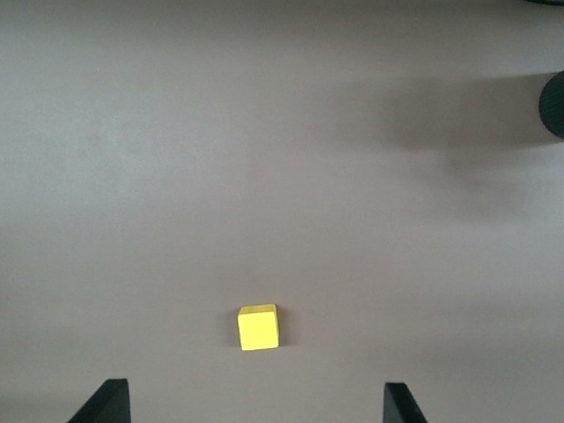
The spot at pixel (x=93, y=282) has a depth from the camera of 62.9cm.
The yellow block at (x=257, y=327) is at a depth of 56.8cm.
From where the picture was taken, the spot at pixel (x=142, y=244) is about 62.4cm away.
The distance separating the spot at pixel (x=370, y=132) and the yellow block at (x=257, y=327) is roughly 30.8cm.
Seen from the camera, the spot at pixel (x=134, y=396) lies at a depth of 63.2cm.
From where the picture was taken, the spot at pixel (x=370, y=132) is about 60.6cm away.
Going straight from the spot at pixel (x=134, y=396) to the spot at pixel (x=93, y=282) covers 18.1cm.
